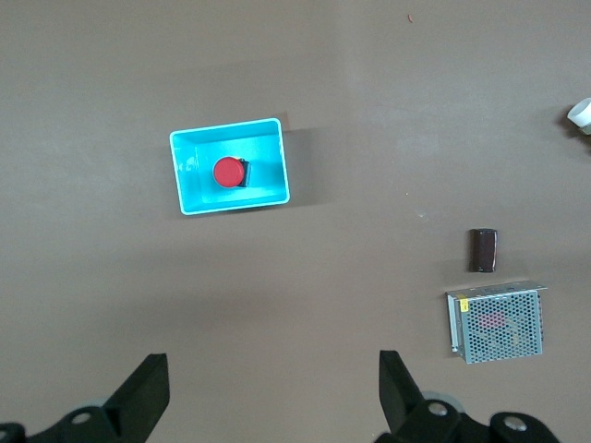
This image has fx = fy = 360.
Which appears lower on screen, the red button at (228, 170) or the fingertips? the fingertips
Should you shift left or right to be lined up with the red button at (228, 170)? left
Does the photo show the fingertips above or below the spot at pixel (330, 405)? above
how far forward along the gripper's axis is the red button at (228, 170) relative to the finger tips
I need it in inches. 11.7
